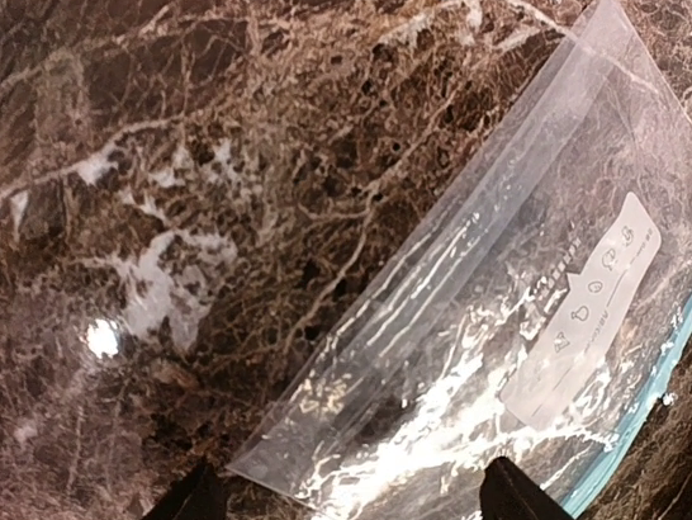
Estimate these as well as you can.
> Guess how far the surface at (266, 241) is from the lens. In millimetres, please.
I'd estimate 103 millimetres.
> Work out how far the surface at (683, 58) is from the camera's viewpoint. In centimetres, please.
Around 14.0 centimetres.
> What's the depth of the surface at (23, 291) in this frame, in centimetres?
The depth is 8.8 centimetres.
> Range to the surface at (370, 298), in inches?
Around 4.3 inches.
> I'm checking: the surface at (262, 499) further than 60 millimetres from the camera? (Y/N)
Y.
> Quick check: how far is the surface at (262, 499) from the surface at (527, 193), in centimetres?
It comes to 11.5 centimetres.
